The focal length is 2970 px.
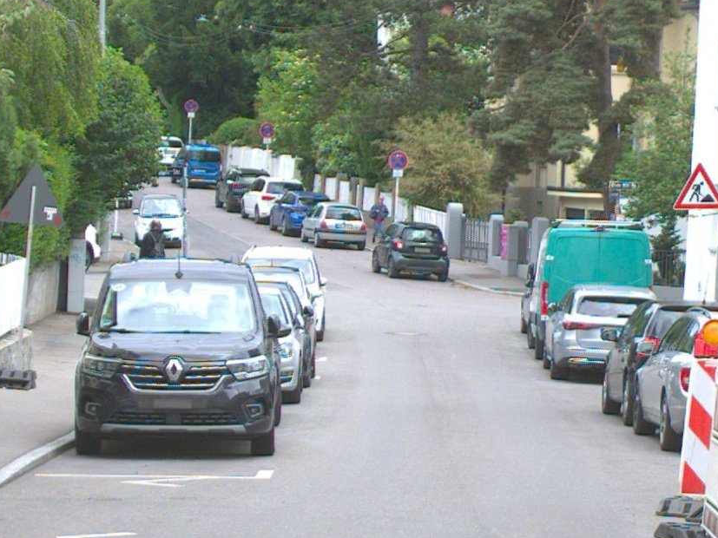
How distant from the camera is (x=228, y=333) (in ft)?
88.8

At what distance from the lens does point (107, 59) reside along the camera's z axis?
52217 mm

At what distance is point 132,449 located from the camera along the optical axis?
1086 inches

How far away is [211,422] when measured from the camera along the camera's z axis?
1039 inches

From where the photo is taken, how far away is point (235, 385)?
2626 cm

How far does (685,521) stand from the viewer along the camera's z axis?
20.6 meters

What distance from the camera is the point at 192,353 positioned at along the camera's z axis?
86.9ft

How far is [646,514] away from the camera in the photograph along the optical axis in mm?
21343

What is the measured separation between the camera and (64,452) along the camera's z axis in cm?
2613
